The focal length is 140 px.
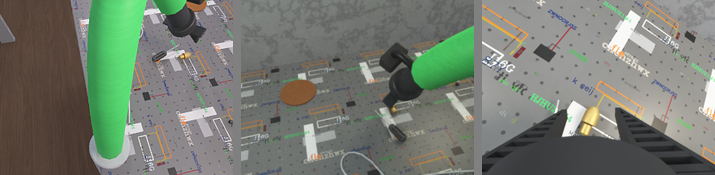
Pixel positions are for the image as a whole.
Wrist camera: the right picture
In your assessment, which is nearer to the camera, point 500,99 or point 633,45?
point 500,99

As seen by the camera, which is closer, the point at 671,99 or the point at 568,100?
the point at 568,100

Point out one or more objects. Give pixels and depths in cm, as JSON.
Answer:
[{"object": "plug", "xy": [589, 120], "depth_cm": 15.8}]

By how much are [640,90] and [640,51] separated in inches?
2.63

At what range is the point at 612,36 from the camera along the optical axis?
0.219 meters

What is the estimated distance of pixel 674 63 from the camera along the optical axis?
0.785 ft

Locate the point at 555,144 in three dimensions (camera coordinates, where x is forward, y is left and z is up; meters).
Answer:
(0.029, 0.009, -0.012)

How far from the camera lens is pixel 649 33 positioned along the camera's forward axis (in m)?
0.242

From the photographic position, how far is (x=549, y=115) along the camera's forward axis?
165 millimetres

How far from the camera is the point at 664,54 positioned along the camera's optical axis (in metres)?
0.238

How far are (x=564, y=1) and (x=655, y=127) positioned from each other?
233 mm

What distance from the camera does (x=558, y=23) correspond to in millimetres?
200

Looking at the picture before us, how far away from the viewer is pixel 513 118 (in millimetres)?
154

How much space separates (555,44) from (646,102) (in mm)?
155

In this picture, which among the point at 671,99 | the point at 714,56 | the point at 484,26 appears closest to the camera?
the point at 484,26

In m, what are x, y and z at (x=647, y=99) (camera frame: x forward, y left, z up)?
(0.207, -0.073, -0.018)

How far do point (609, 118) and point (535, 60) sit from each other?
0.402ft

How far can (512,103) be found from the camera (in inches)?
6.22
